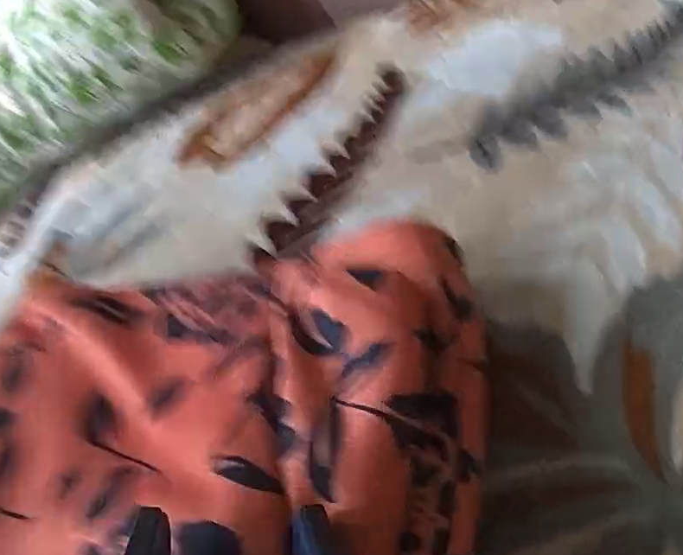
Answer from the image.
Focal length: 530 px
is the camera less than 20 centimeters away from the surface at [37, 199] no
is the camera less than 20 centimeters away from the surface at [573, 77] no
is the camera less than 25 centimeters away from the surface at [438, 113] no
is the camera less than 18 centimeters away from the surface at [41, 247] no
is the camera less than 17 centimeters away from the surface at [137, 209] no
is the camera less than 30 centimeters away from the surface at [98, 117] no
